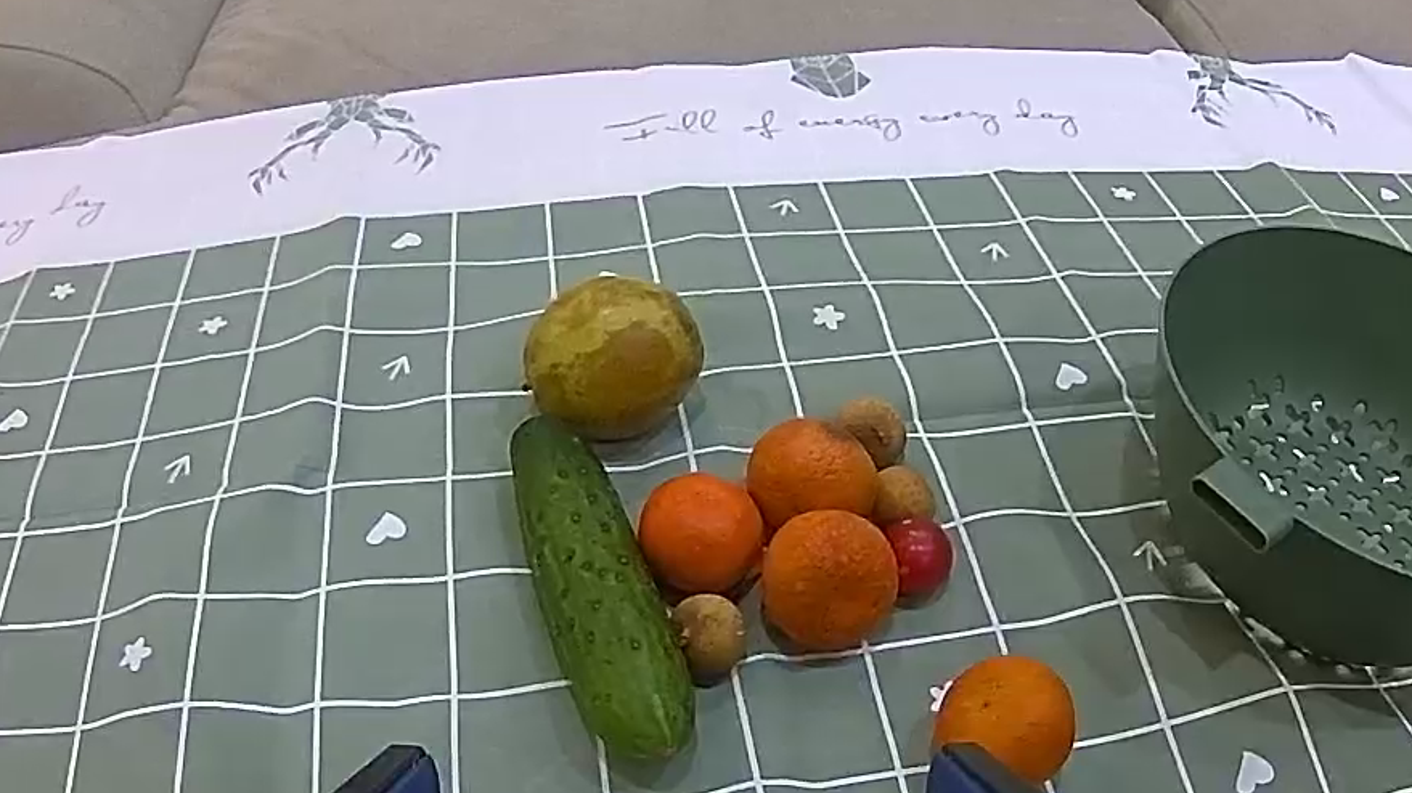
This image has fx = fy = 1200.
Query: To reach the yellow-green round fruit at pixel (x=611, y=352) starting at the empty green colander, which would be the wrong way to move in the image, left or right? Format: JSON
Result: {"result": "right"}
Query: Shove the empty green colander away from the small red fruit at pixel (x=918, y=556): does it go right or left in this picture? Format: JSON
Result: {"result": "right"}
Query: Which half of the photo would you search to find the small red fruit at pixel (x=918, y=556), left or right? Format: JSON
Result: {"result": "right"}
